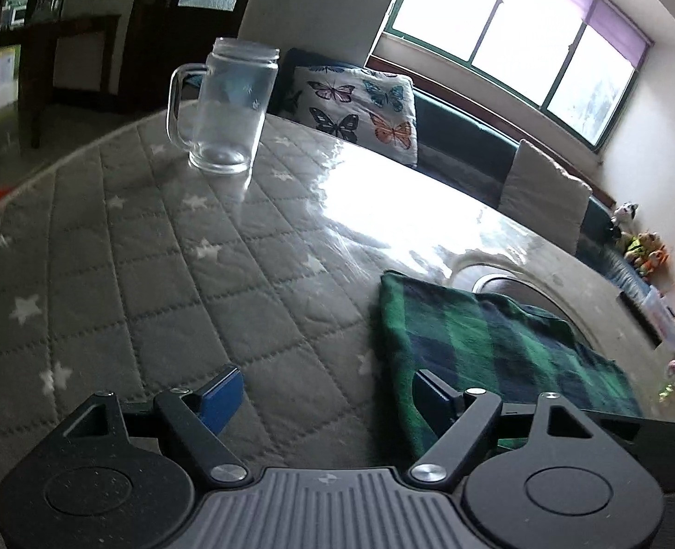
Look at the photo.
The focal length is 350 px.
[request] What distance separates the point at (360, 47) from the camera (centimetres)?
[reply] 164.8 centimetres
[request] How far does the point at (159, 98) lie from the point of view of this shot (centimetres)?
[reply] 201.6 centimetres
[request] Find the depth of the point at (317, 317). Measure in centimetres.
[reply] 25.0 centimetres
[request] What is the distance between the camera and the point at (331, 478) (centimetres)?
[reply] 6.0 centimetres
[request] Estimate the distance between the camera and the point at (349, 421). Measure in centimetres.
[reply] 19.4 centimetres
[request] Quick check: how far is the point at (159, 98) from the point at (360, 47) (centimetres)?
[reply] 145.9 centimetres
